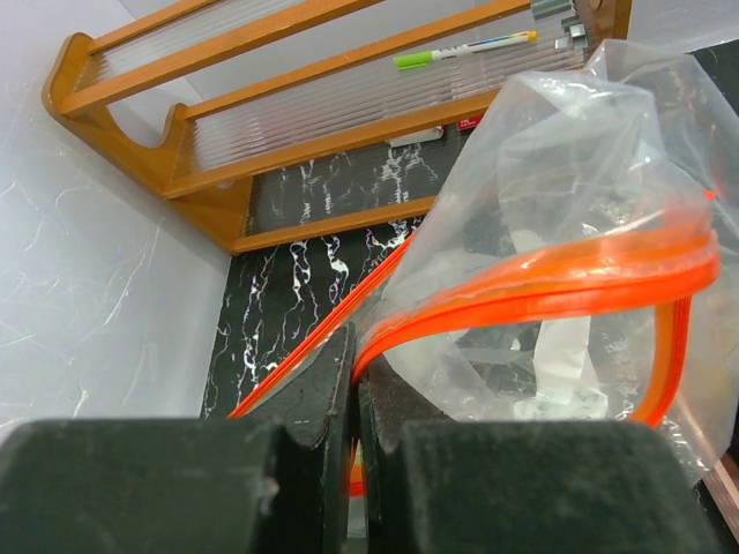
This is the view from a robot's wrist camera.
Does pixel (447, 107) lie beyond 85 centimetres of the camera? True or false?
false

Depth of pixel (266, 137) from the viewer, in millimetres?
521 millimetres

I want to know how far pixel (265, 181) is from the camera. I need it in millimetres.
712 millimetres

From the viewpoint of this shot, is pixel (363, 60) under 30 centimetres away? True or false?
false

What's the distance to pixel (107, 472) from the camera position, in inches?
1.2 inches

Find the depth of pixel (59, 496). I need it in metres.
0.030 metres

